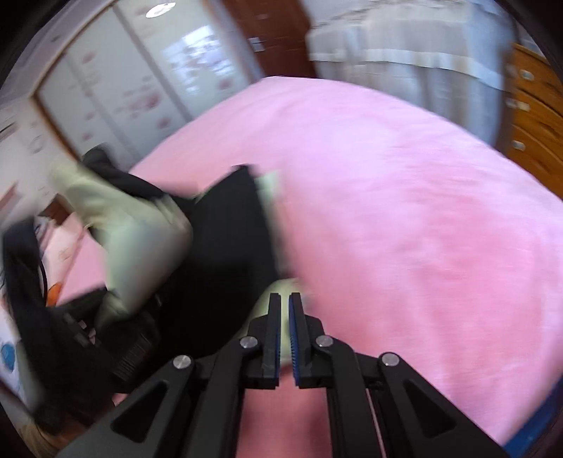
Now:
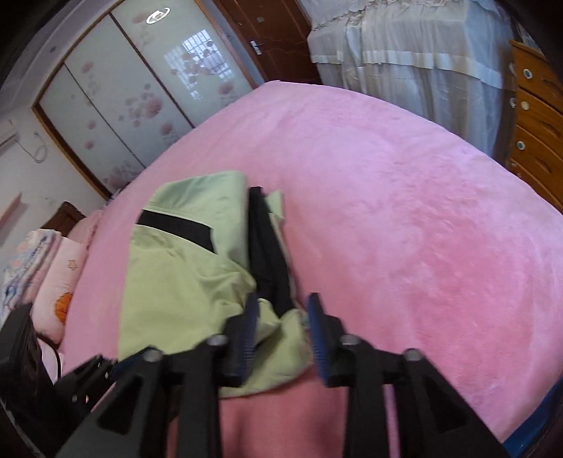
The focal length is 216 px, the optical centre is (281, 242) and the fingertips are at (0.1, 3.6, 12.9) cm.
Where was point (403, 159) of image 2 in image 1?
[403, 143]
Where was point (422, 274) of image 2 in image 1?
[429, 248]
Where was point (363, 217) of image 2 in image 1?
[365, 194]
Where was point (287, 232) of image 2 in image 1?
[286, 209]
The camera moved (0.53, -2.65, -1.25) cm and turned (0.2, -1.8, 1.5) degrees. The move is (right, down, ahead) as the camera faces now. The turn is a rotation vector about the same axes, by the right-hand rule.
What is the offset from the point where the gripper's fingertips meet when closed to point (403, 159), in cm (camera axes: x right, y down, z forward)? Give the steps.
In image 1: (403, 143)
Lens distortion: too large to triangulate
Depth by eye ~ 25.6 cm
Right of the camera ~ 17.3 cm
Down from the camera ~ -11.9 cm
Offset = (right, down, depth) - fingertips = (17.3, -11.9, 25.6) - (0.1, 3.6, 12.9) = (17.2, -15.5, 12.7) cm
Between the fingers? no
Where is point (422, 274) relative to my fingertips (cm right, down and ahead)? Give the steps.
In image 1: (429, 248)
Lens distortion: too large to triangulate
Depth by eye ~ 16.3 cm
Right of the camera ~ 12.6 cm
Down from the camera ~ 2.9 cm
Offset = (right, down, depth) - fingertips = (12.6, 2.9, 16.3) - (0.1, 3.6, 12.9) = (12.5, -0.7, 3.4) cm
Between the fingers? no
